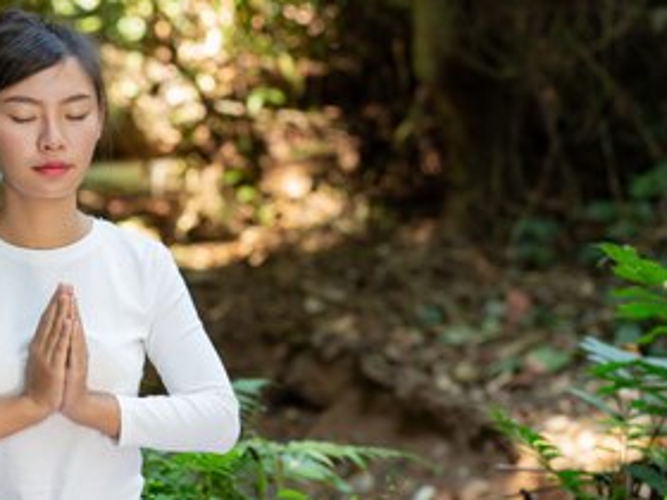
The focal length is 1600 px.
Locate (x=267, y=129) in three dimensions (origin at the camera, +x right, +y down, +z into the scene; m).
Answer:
(-0.31, -0.57, 7.60)

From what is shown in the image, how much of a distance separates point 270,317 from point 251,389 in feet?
8.52

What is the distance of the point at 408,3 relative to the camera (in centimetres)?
730

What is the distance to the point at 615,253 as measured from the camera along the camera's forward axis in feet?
11.6

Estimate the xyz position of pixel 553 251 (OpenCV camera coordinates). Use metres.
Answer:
(0.95, 0.00, 6.94)

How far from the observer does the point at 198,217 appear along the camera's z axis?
7.78m

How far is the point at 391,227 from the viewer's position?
294 inches

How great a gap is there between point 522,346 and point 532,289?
0.55 m

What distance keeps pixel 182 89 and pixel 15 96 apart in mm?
5361

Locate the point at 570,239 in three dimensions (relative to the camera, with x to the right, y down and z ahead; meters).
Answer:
(1.03, -0.05, 7.02)

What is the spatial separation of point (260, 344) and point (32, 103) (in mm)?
3704

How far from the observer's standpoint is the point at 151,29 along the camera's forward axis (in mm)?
7212

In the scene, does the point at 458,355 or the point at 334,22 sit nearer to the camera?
the point at 458,355

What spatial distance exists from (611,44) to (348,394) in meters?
2.22

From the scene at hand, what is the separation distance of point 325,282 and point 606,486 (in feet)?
9.77

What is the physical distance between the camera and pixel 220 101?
24.7 feet

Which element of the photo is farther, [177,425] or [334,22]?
[334,22]

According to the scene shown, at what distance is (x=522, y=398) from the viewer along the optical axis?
5.65 metres

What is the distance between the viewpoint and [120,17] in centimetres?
695

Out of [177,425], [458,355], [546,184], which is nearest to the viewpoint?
[177,425]

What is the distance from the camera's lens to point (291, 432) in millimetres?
5863

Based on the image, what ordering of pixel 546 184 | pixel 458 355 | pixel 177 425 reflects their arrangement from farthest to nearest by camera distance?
pixel 546 184 → pixel 458 355 → pixel 177 425

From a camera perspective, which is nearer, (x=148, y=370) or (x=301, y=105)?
(x=148, y=370)
